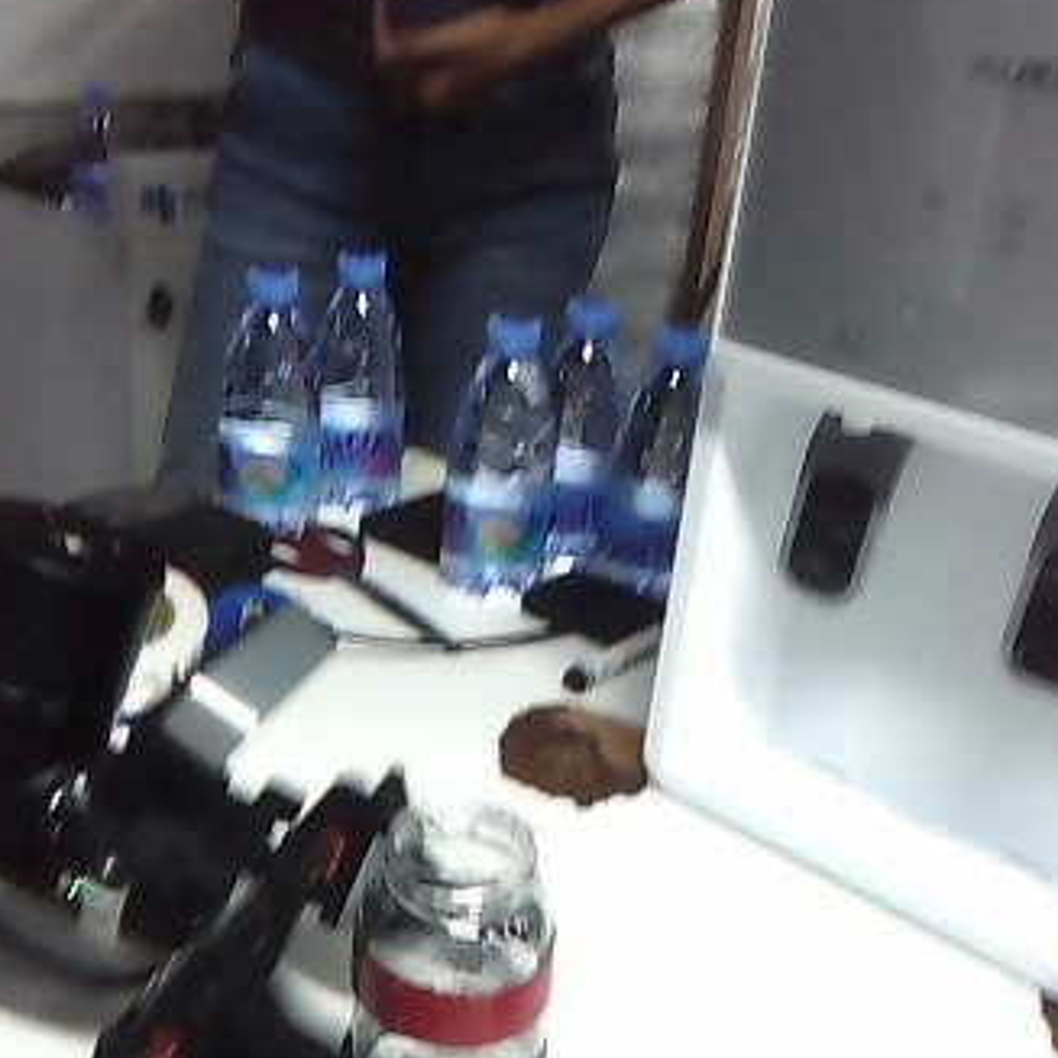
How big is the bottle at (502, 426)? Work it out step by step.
Actual span ≈ 16.1 cm
Endpoints: (489, 588), (511, 317)
Span in pixels = √((511 - 489)² + (588 - 317)²) = 272 px
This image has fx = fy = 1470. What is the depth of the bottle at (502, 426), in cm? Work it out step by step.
Depth = focal length · actual span / span in pixels = 1470 · 16.1 / 272 = 87.0 cm
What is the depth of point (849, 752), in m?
0.700
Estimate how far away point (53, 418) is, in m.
2.022
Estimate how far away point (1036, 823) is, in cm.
64.3
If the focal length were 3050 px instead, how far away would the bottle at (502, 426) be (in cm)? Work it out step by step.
Depth = focal length · actual span / span in pixels = 3050 · 16.1 / 272 = 180.5 cm
